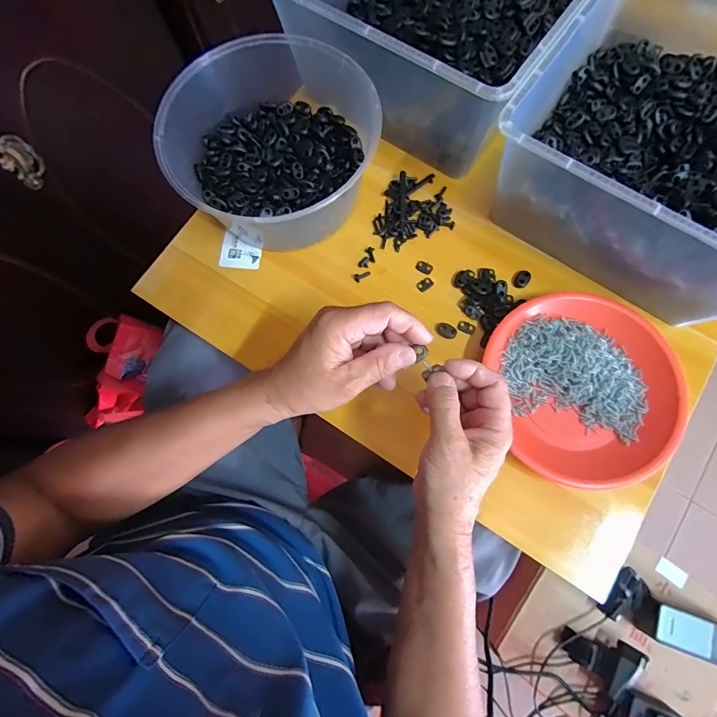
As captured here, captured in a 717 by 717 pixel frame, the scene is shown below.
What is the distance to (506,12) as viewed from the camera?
17.25 inches

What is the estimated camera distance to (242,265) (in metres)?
0.473

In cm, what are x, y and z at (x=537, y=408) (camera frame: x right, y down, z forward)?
(18.8, 5.3, 41.2)

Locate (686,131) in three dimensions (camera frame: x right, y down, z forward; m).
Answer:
(0.368, -0.254, 0.440)

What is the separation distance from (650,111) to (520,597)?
0.679m

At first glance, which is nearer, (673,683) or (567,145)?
(567,145)

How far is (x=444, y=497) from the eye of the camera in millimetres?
292

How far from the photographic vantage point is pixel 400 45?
363 mm

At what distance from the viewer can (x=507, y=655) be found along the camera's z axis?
59.1cm

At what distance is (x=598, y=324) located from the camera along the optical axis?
0.427 m

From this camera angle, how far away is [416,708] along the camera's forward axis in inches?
11.74

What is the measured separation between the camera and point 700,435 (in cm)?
90.9

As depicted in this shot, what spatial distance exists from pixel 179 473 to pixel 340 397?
15.9 cm

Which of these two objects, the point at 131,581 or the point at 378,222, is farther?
the point at 378,222

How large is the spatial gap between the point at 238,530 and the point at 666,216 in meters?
0.456

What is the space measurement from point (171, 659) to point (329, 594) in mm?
196

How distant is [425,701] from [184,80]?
0.609 meters

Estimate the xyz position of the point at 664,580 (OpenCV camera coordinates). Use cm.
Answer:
(47.5, 34.4, 60.9)

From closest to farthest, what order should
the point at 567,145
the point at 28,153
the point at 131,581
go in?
the point at 131,581 < the point at 567,145 < the point at 28,153

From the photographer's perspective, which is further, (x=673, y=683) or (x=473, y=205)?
(x=673, y=683)

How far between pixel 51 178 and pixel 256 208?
33.8 cm

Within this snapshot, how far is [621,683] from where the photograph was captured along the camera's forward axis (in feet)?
1.776

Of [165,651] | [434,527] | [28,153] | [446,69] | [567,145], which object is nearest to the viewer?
[165,651]
